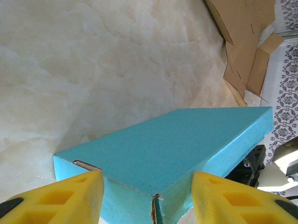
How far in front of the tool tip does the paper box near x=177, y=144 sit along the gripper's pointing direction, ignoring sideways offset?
44 millimeters
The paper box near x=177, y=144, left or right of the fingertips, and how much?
Right: 22 millimeters
